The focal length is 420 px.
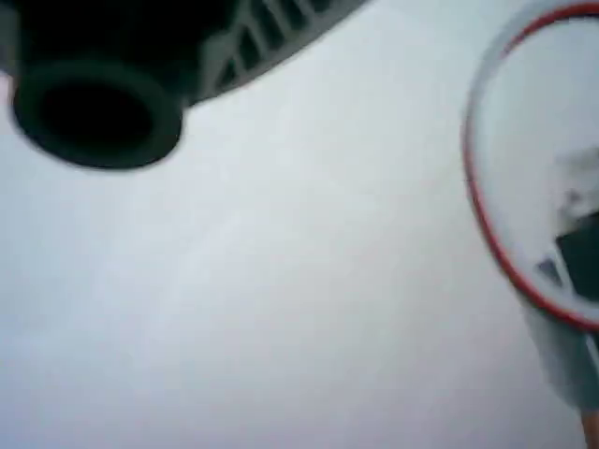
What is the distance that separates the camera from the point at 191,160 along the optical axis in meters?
0.247

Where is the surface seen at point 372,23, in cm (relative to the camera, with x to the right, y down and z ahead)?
(4.5, -11.2, 24.7)

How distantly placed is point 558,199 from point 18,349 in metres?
0.335

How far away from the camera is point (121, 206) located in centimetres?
24.7

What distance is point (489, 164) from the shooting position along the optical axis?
0.258 m

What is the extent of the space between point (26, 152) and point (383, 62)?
0.210m

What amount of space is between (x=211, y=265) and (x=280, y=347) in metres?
0.066

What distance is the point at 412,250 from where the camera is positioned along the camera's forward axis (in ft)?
0.858

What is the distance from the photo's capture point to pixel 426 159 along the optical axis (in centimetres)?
25.6

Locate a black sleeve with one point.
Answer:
[94,116]

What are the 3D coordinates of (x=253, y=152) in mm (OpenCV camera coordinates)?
(-24, -38, 249)

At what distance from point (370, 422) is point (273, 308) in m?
0.097

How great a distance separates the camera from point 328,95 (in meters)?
0.249

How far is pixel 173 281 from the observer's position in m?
0.253

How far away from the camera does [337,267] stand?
260mm
